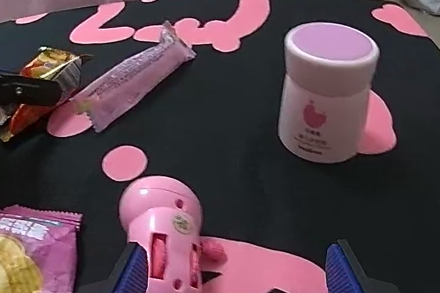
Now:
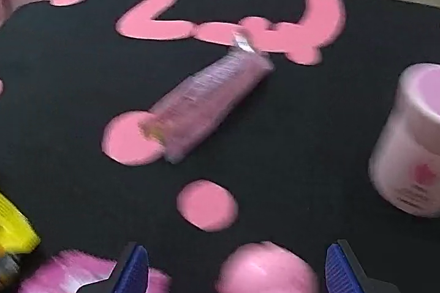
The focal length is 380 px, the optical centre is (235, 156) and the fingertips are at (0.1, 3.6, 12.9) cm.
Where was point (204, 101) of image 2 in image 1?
[127, 80]
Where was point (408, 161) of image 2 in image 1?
[296, 106]
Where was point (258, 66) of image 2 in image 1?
[180, 53]
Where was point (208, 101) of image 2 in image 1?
[131, 81]
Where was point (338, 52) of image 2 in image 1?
[258, 40]
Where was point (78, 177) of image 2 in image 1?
[21, 149]
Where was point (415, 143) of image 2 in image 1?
[297, 87]
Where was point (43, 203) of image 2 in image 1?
out of view
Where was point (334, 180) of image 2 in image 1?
[240, 138]
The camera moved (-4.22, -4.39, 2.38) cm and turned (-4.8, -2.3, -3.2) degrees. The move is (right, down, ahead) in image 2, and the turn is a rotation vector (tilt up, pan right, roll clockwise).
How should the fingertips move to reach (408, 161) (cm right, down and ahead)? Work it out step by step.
Same point in image 1: (296, 106)
Lens distortion: too large to triangulate
Depth by eye ≈ 17.4 cm
Right of the camera ≈ 8.6 cm
Down from the camera ≈ 0.3 cm
From the fingertips = (right, down, depth) − fingertips = (8.6, 0.3, 17.4) − (0.1, 3.6, 12.9) = (8.5, -3.3, 4.5) cm
Is that point where the fingertips would close? no
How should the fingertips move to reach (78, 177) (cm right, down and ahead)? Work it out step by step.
Same point in image 1: (21, 149)
Lens distortion: large, but it mostly cancels out here
Without the rotation = (21, 149) rotated by (4.8, 2.3, 3.2) degrees = (41, 106)
Parallax in y = 106 − 177 = -71 px
Pixels from centre = 106 − 156 = -50 px
Depth = (focal length × move down − pixels from centre × move ahead) ÷ parallax = (380 × (-4.39) − (-50) × 2.38) ÷ (-71) = (-1668.2 − (-119)) ÷ (-71) = -1549.2 ÷ (-71) = 21.8 cm
Right of the camera ≈ -9.6 cm
Down from the camera ≈ 1.3 cm
From the fingertips = (right, down, depth) − fingertips = (-9.6, 1.3, 21.8) − (0.1, 3.6, 12.9) = (-9.7, -2.3, 8.9) cm
Is that point where the fingertips would close? no
